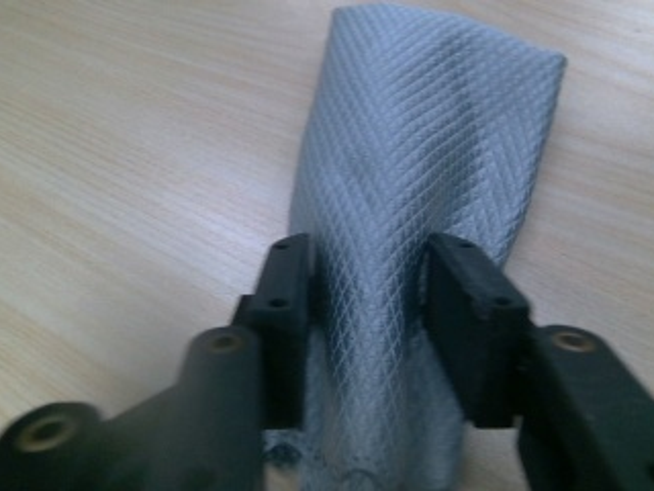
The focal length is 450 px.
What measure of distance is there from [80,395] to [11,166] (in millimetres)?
77

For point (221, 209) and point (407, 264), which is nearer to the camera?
point (407, 264)

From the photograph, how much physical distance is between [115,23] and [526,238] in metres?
0.157

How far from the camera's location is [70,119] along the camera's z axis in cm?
14.3

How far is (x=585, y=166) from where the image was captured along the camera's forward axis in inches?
5.08

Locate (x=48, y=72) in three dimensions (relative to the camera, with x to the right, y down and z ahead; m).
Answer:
(-0.096, -0.059, 0.152)

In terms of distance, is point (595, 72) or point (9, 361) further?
point (595, 72)

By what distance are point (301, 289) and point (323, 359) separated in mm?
20

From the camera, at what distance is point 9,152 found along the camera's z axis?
0.458 feet

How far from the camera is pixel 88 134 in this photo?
141 mm

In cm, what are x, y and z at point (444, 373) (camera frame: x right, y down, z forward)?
(2.4, 2.6, 8.9)

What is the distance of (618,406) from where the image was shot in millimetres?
54

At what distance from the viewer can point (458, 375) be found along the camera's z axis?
0.256 feet

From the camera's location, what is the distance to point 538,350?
66 mm

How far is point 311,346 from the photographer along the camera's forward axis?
0.303 feet

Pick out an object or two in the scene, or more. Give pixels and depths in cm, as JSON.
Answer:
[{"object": "cloth", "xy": [430, 131], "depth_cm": 10.1}]

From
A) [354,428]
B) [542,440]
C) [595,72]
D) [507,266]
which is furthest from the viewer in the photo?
[595,72]
